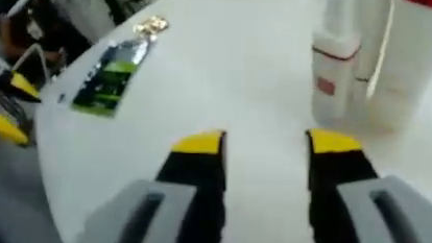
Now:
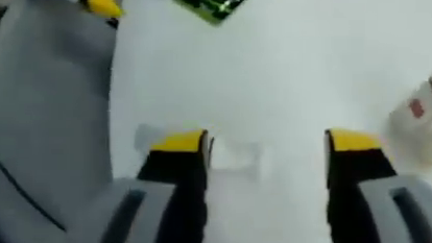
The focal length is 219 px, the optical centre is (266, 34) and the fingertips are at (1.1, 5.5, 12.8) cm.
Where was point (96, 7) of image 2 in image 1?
[2, 134]
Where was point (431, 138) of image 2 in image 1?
[372, 107]
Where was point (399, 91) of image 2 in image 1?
[297, 80]
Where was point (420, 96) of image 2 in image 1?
[318, 70]
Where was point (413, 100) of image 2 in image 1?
[317, 79]
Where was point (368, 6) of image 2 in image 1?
[244, 32]
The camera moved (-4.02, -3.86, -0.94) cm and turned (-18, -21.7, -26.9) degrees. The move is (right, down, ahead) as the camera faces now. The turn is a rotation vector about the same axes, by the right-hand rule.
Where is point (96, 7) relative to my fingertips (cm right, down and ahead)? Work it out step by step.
Match in image 1: (2, 134)
Lens distortion: too large to triangulate
Estimated depth: about 18.1 cm
Right of the camera: about -18.2 cm
Down from the camera: about -2.9 cm
Offset = (right, down, depth) - fingertips = (-18.2, -2.9, 18.1) - (1.1, 5.5, 12.8) = (-19.3, -8.4, 5.3) cm
Between the fingers? no
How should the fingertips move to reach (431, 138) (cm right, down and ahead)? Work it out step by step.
Match in image 1: (372, 107)
Lens distortion: too large to triangulate
Estimated depth: about 14.8 cm
Right of the camera: about 15.9 cm
Down from the camera: about 10.0 cm
Offset = (right, down, depth) - fingertips = (15.9, 10.0, 14.8) - (1.1, 5.5, 12.8) = (14.8, 4.5, 2.0) cm
Between the fingers? no
